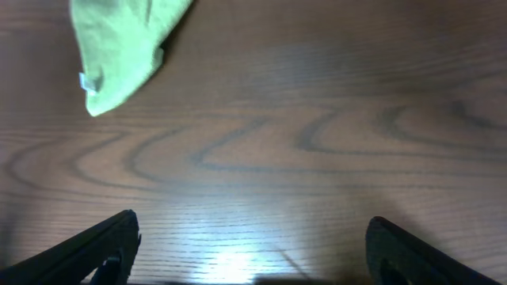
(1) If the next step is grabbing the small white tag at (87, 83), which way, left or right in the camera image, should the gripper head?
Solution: Left.
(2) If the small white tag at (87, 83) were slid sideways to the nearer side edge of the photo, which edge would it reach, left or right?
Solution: Left.
